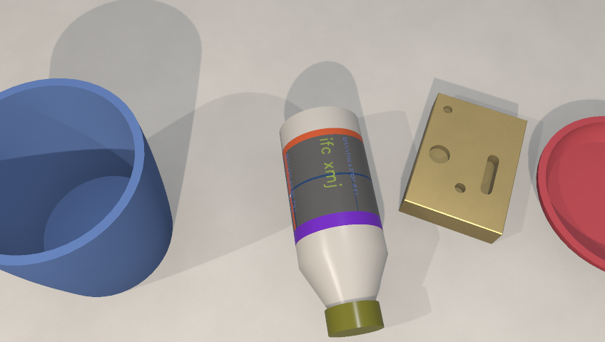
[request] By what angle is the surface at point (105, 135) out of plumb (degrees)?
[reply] 4 degrees
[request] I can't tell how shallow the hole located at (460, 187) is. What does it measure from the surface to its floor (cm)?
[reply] 0.7 cm
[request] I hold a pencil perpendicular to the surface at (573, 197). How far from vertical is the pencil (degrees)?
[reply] 0 degrees
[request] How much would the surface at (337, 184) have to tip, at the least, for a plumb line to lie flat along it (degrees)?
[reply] 87 degrees
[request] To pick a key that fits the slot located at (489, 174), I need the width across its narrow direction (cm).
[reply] 0.7 cm
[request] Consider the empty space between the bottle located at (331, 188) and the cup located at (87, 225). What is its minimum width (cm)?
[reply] 7.0 cm
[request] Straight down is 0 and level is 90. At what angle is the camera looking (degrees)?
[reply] 26 degrees
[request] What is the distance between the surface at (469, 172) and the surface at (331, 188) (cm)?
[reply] 9.9 cm
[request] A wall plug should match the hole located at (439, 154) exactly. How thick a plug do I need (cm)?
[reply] 1.3 cm
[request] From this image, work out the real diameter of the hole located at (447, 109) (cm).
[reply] 0.6 cm
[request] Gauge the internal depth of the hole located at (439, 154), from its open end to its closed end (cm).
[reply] 0.5 cm
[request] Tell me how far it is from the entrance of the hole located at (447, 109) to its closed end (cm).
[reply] 0.3 cm
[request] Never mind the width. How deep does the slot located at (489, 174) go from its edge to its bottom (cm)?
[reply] 0.9 cm
